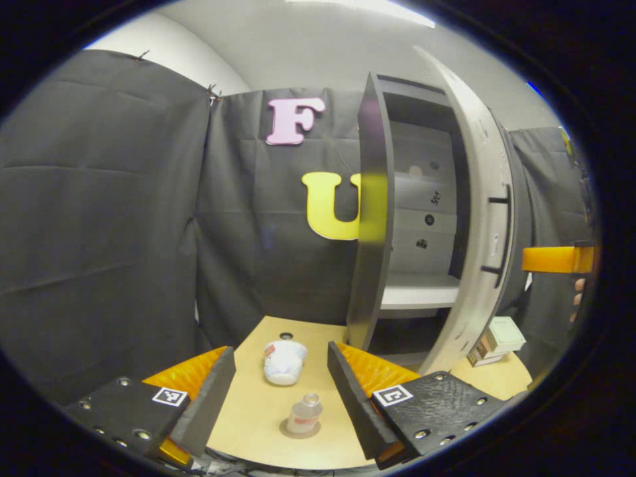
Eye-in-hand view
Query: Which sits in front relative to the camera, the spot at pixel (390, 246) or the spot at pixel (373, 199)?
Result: the spot at pixel (390, 246)
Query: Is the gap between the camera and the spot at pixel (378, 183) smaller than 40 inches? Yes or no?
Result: yes
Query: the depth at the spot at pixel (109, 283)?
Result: 16.7 inches
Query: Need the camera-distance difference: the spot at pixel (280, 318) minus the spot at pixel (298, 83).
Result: -29.6 inches
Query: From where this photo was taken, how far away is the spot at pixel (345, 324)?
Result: 36.9 inches
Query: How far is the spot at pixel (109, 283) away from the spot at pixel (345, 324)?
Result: 39.8 inches
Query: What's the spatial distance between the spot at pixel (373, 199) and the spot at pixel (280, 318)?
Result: 29.3 inches
